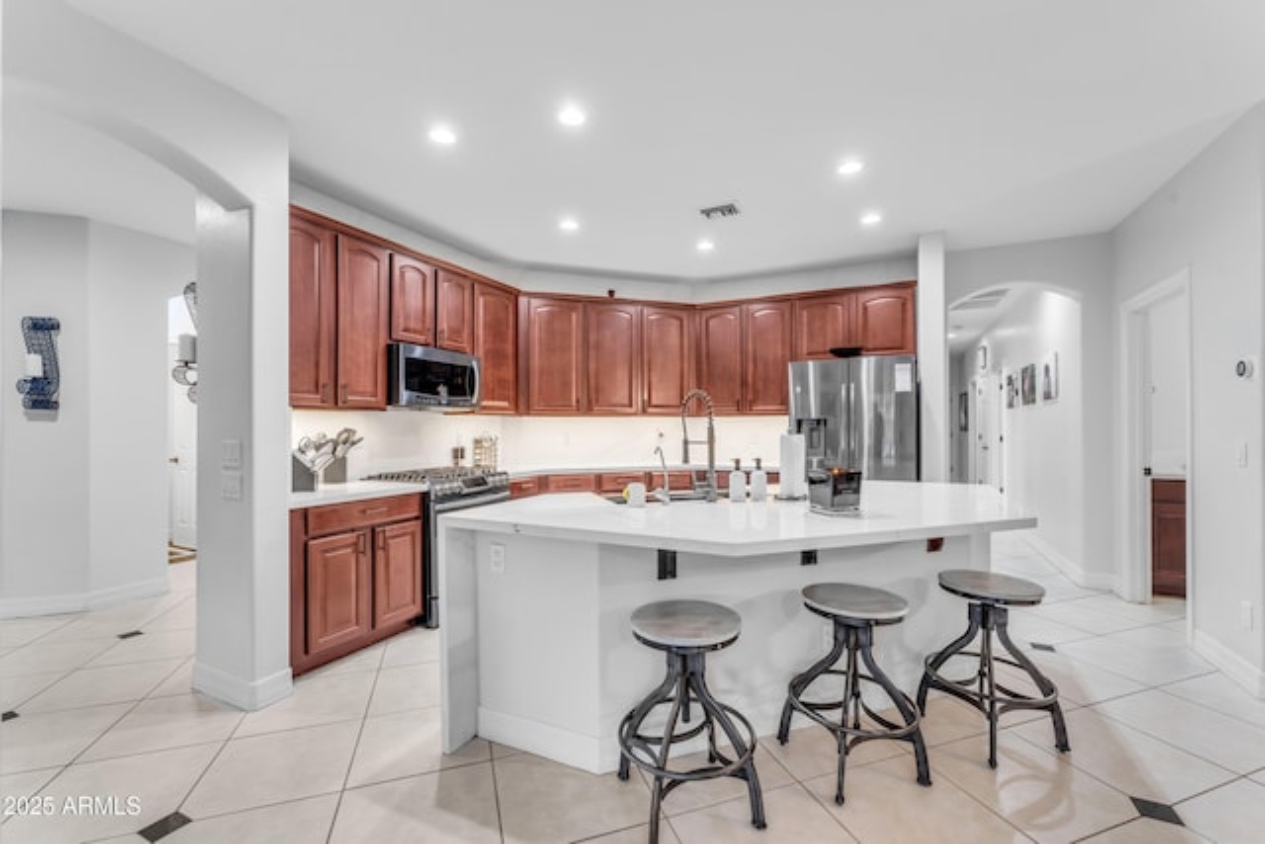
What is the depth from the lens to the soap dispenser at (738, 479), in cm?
263.3
